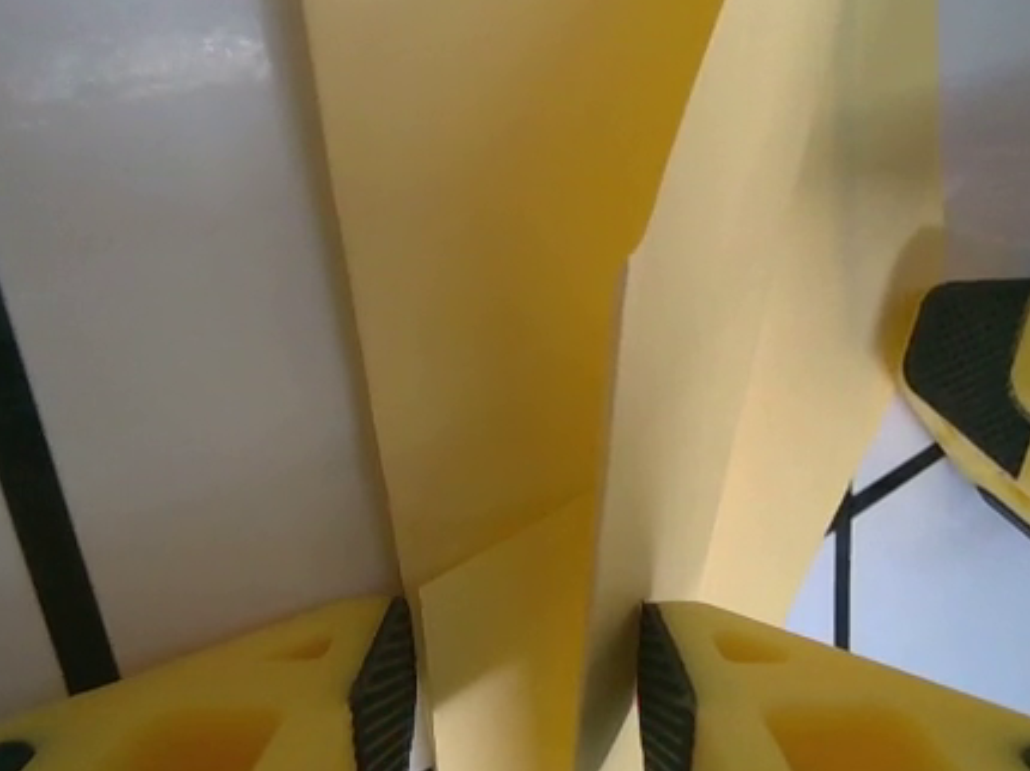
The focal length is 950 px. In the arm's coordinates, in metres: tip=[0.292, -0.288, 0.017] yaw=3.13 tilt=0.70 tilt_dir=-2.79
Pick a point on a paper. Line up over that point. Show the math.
Paper: pixel (518, 77)
Spot straight below the gripper: (477, 606)
Gap right in the image ≈ 0.005 m
Gap up in the image ≈ 0.055 m
Image right, in the arm's axes = (cos(yaw), sin(yaw)) = (cos(3.13), sin(3.13)) = (-1.000, 0.012)
Image up, in the arm's axes = (-sin(yaw), cos(yaw)) = (-0.012, -1.000)
Move = gap right * image right + gap up * image up = 0.005 * (-1.000, 0.012) + 0.055 * (-0.012, -1.000) = (-0.006, -0.055) m
Target = tip + move = (0.292, -0.288) + (-0.006, -0.055) = (0.286, -0.343) m
Distance to move = sqrt((-0.006)^2 + (-0.055)^2) = 0.055 m
Lined up to begin with (within 0.02 m)? 0.055 >= 0.02, so no
